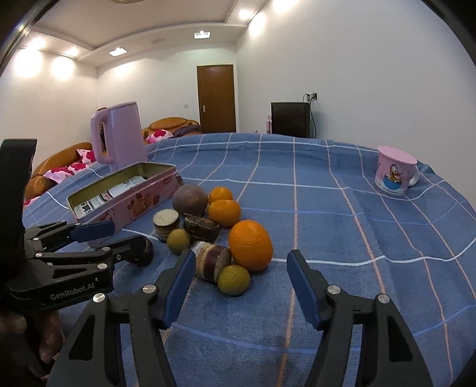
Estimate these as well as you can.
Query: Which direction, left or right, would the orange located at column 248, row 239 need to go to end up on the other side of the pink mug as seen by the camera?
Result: right
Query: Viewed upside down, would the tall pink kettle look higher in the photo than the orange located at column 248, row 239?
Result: no
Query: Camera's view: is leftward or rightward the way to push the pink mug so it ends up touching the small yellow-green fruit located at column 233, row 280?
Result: leftward
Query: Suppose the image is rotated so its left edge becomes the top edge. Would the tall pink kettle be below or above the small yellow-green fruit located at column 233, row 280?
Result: above
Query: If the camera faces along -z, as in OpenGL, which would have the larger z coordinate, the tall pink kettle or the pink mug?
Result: the pink mug
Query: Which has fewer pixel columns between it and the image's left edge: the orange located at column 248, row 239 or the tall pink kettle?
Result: the tall pink kettle
